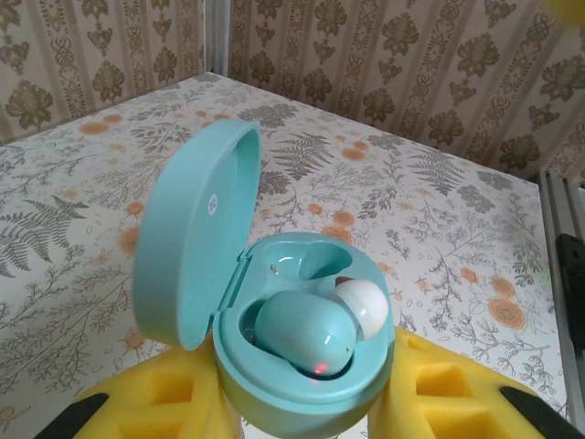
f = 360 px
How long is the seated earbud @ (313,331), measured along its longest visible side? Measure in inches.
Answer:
around 1.1 inches
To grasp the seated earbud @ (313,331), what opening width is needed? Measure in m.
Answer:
around 0.015 meters
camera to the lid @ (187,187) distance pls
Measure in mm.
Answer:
around 55 millimeters
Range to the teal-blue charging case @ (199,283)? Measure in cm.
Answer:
around 7.3 centimeters
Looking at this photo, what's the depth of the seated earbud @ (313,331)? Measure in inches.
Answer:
around 2.5 inches
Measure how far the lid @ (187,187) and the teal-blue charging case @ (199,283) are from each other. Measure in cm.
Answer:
around 2.5 centimeters
